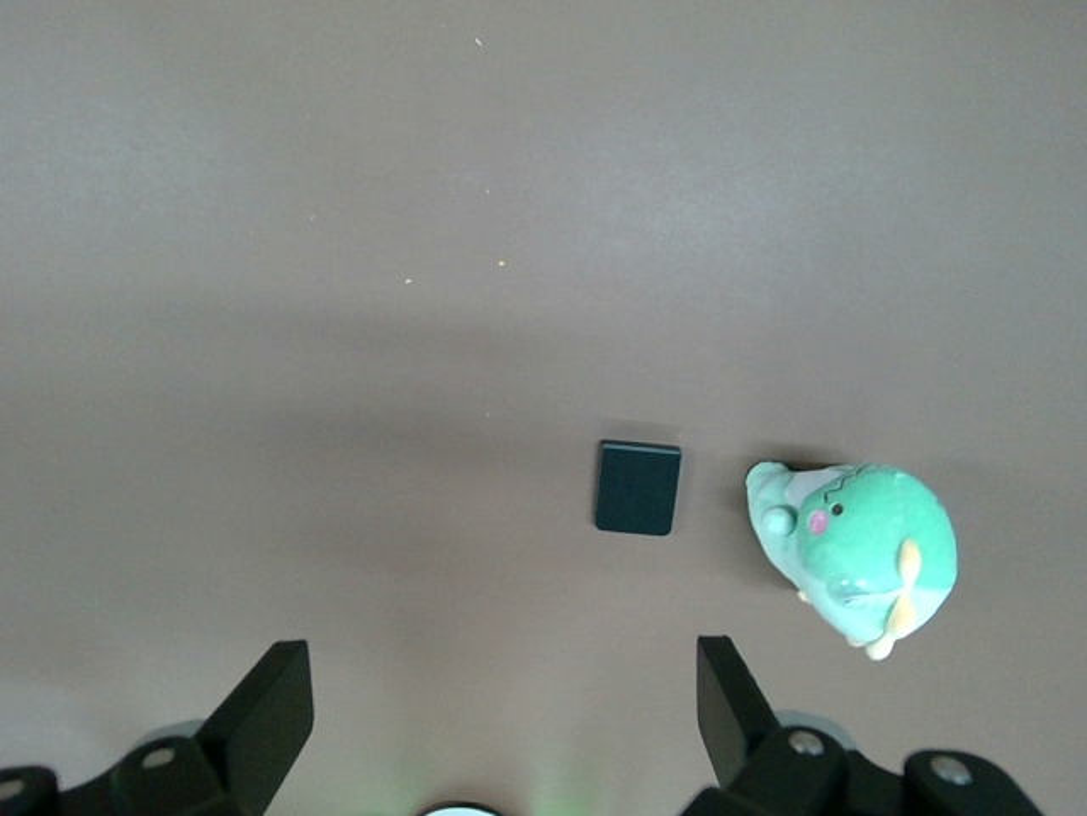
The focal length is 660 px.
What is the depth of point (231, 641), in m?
0.67
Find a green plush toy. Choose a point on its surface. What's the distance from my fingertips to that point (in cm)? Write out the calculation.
Where the fingertips would meet: at (504, 650), depth: about 16.4 cm
Green plush toy: at (858, 534), depth: about 43.3 cm
Forward = object depth - fingertip depth = 43.3 - 16.4 = 26.9 cm
Right of the fingertips: about 21.7 cm
Down from the fingertips: about 2.2 cm
Distance = sqrt(forward^2 + right^2 + down^2) = sqrt(26.9^2 + 21.7^2 + 2.2^2) = 34.6 cm
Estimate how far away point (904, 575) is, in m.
0.42
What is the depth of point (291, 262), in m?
0.58
